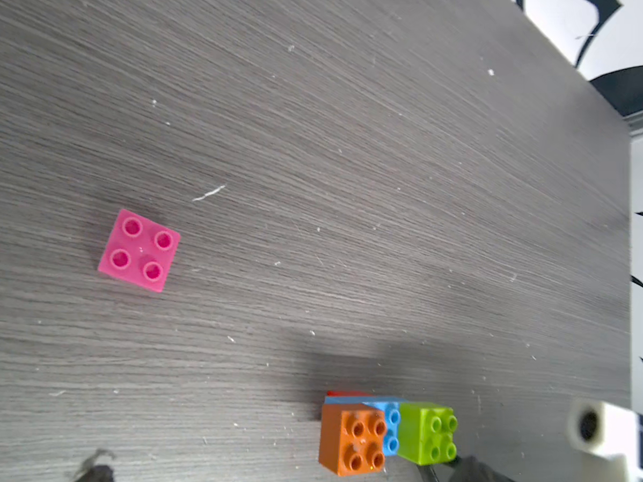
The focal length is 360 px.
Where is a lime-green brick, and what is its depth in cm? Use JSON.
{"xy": [428, 425], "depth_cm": 23.2}
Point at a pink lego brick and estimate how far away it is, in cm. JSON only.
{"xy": [141, 246], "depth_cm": 18.5}
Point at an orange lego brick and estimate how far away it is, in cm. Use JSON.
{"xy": [353, 434], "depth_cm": 20.1}
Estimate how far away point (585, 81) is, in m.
0.534
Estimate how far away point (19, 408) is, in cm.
17.0
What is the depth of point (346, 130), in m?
0.286
